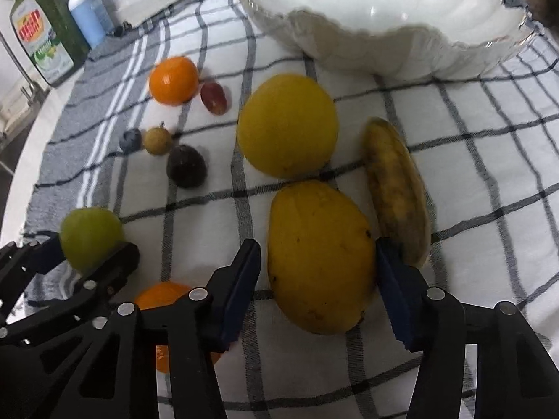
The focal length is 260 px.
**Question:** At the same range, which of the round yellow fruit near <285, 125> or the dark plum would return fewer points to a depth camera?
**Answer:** the dark plum

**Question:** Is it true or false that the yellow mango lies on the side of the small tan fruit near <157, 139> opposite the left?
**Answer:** true

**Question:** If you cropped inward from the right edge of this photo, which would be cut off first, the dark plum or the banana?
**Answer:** the banana

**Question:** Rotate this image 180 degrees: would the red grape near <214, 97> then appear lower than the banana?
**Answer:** yes

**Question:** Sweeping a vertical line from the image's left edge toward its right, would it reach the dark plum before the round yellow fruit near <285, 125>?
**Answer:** yes

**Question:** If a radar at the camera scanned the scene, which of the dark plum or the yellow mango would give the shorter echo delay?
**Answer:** the yellow mango

